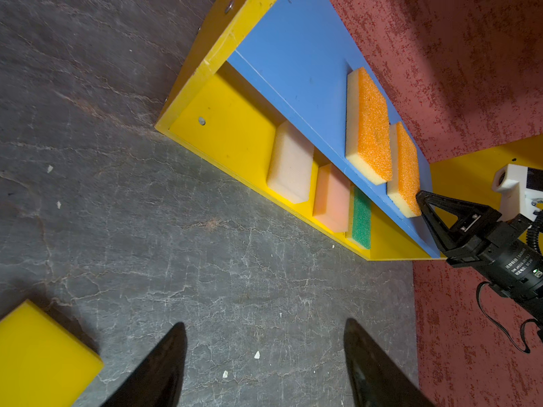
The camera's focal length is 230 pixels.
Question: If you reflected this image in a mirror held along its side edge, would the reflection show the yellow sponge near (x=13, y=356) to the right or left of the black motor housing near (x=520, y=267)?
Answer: Right.

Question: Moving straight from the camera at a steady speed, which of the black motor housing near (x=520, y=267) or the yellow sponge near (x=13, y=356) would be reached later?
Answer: The black motor housing.

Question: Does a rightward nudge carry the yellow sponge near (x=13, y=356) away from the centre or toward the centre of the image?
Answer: Toward the centre.

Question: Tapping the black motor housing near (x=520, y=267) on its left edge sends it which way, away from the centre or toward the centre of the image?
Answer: Away from the centre.

